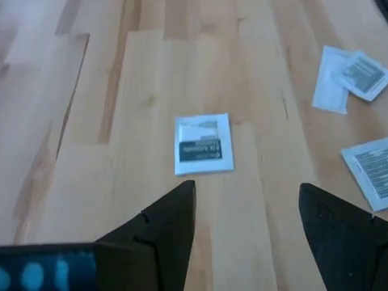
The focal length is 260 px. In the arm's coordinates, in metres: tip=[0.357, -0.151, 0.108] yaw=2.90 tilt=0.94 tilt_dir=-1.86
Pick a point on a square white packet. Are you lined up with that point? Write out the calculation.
Square white packet: pixel (205, 144)
Going straight down, the gripper lands at: (234, 248)
Error right in the image ≈ -0.024 m
Error up in the image ≈ 0.087 m
Image right, in the arm's axes = (cos(yaw), sin(yaw)) = (cos(2.90), sin(2.90)) = (-0.971, 0.239)
Image up, in the arm's axes = (-sin(yaw), cos(yaw)) = (-0.239, -0.971)
Move = error right · image right + error up · image up = -0.024 · (-0.971, 0.239) + 0.087 · (-0.239, -0.971) = (0.003, -0.090) m
Target = tip + move = (0.357, -0.151) + (0.003, -0.090) = (0.360, -0.241) m
Distance to move = √(0.003² + (-0.090)²) = 0.090 m
Lined up (within 0.02 m)? 0.090 ≥ 0.02, so no
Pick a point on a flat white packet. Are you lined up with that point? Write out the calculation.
Flat white packet: pixel (385, 171)
Going straight down, the gripper lands at: (234, 248)
Error right in the image ≈ 0.129 m
Error up in the image ≈ 0.060 m
Image right, in the arm's axes = (cos(yaw), sin(yaw)) = (cos(2.90), sin(2.90)) = (-0.971, 0.239)
Image up, in the arm's axes = (-sin(yaw), cos(yaw)) = (-0.239, -0.971)
Move = error right · image right + error up · image up = 0.129 · (-0.971, 0.239) + 0.060 · (-0.239, -0.971) = (-0.140, -0.027) m
Target = tip + move = (0.357, -0.151) + (-0.140, -0.027) = (0.217, -0.178) m
Distance to move = √((-0.140)² + (-0.027)²) = 0.143 m
Lined up (within 0.02 m)? 0.143 ≥ 0.02, so no
